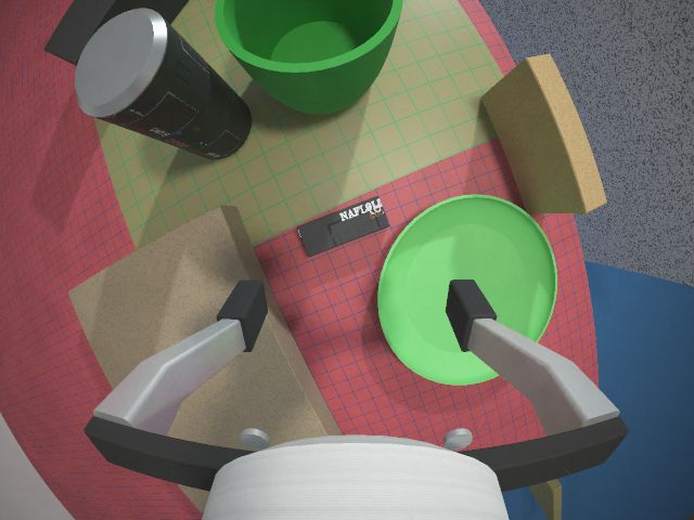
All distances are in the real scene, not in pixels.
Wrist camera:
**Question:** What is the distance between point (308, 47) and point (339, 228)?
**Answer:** 14 cm

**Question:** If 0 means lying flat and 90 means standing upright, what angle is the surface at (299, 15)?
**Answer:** 81°

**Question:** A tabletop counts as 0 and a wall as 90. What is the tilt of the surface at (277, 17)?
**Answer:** 83°

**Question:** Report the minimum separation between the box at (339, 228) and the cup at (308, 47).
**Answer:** 7 cm

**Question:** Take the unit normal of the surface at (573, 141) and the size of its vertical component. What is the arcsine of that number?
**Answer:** 90°

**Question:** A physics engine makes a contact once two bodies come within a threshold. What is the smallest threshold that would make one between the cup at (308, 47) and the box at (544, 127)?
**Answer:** 8 cm

